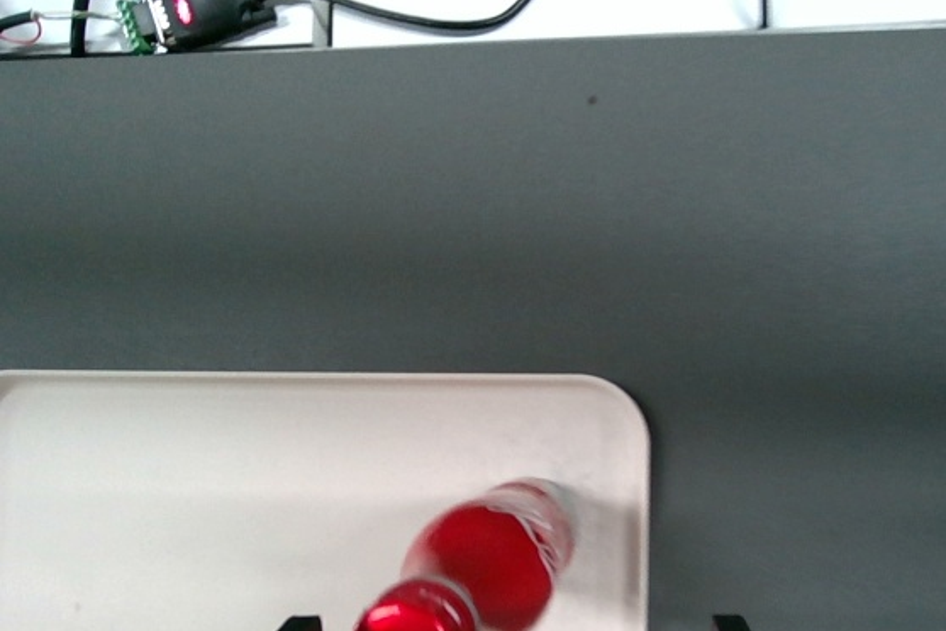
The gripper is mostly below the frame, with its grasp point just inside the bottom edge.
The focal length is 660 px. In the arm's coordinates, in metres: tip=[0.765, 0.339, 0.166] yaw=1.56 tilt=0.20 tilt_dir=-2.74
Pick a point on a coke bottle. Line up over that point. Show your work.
Coke bottle: at (484, 574)
Spot straight below the gripper: (538, 576)
Error right in the picture ≈ -0.015 m
Error up in the picture ≈ 0.004 m
Picture right, in the arm's axes = (cos(yaw), sin(yaw)) = (cos(1.56), sin(1.56)) = (0.011, 1.000)
Picture up, in the arm's axes = (-sin(yaw), cos(yaw)) = (-1.000, 0.011)
Move = error right * picture right + error up * picture up = -0.015 * (0.011, 1.000) + 0.004 * (-1.000, 0.011) = (-0.004, -0.015) m
New position = tip + move = (0.765, 0.339) + (-0.004, -0.015) = (0.761, 0.324) m
Distance to move = sqrt((-0.004)^2 + (-0.015)^2) = 0.016 m
Lined up before moving (within 0.02 m)? 0.016 < 0.02, so yes
